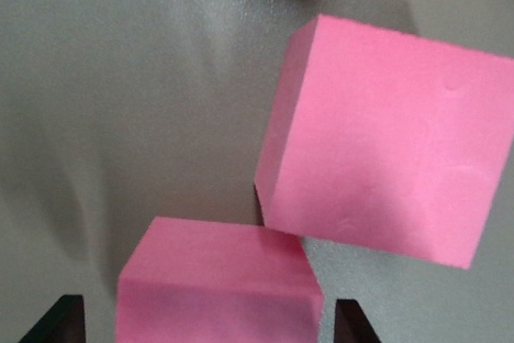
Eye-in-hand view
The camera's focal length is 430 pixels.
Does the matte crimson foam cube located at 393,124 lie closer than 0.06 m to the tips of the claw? no
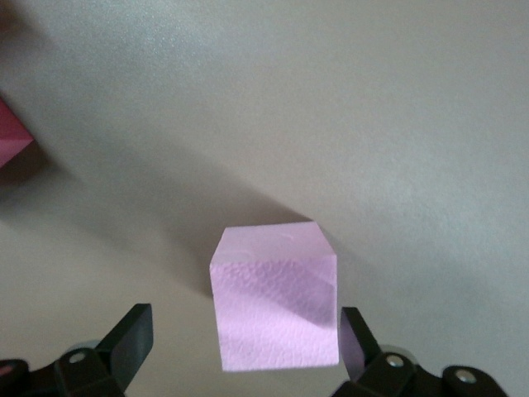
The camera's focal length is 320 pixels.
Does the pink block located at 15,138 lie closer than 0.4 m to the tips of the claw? yes
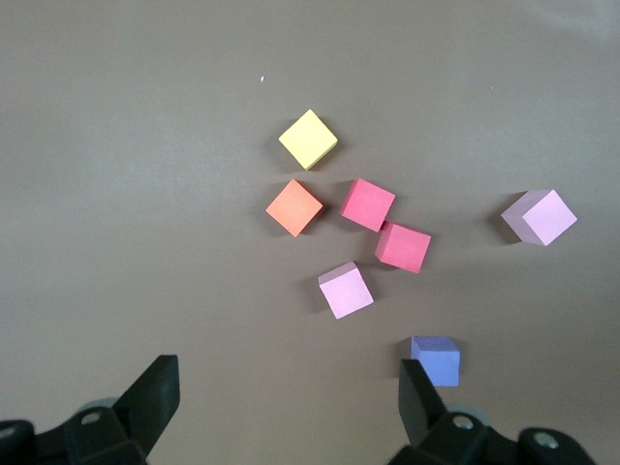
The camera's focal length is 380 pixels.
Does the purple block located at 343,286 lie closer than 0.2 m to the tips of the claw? no
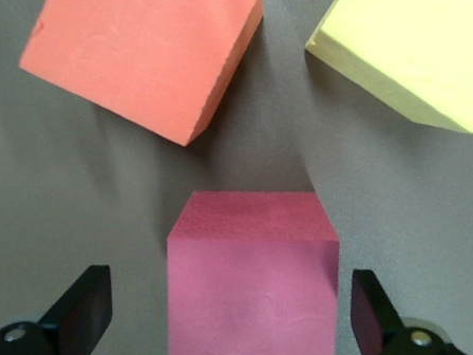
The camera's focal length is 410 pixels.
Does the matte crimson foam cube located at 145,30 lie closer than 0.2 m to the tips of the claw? yes
